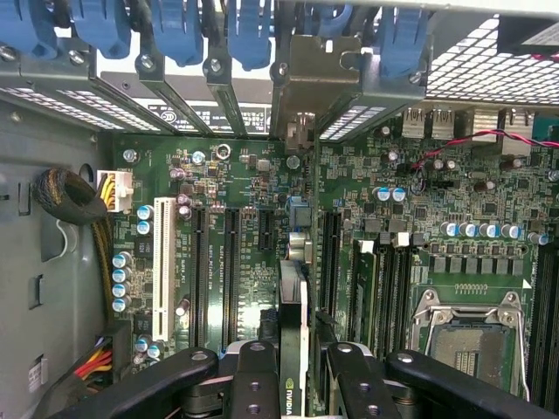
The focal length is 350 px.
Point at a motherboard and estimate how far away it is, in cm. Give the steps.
Location: (417, 255)
Edges: (114, 233), (537, 262)
Apparent size = sqrt((537 - 114)**2 + (262 - 233)**2) = 424 px
Real size ~ 27.3 cm
Depth = focal length * real size / apparent size = 350 * 27.3 / 424 = 22.5 cm
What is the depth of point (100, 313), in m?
0.211
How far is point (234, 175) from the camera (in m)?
0.214
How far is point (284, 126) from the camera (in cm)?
16.6
